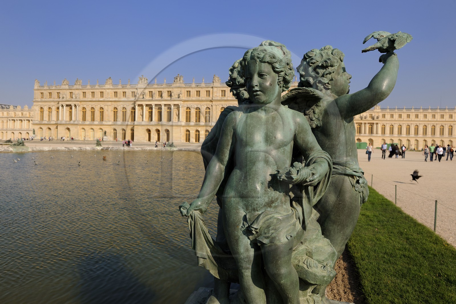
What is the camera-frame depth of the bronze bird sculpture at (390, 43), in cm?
220.0
